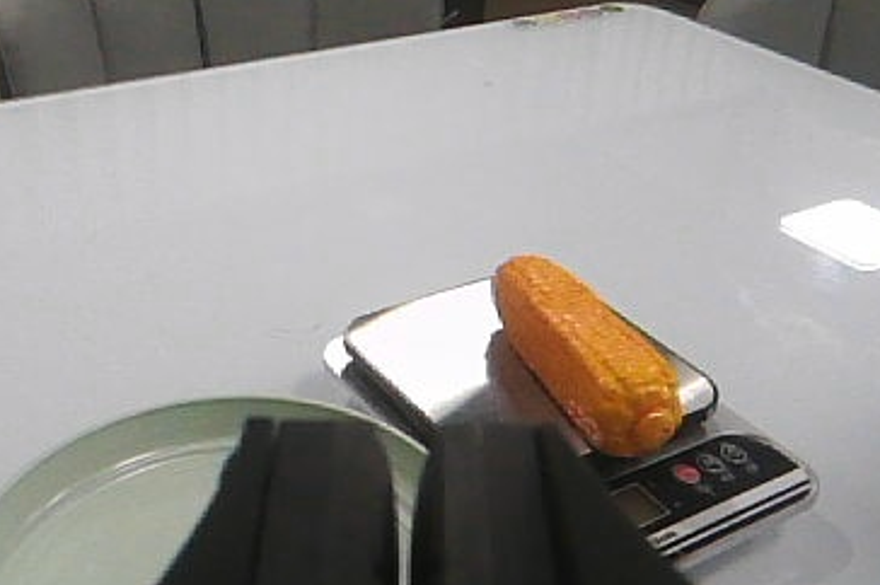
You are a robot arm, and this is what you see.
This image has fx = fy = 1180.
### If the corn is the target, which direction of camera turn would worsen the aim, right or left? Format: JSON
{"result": "left"}

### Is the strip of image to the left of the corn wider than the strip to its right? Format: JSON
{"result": "yes"}

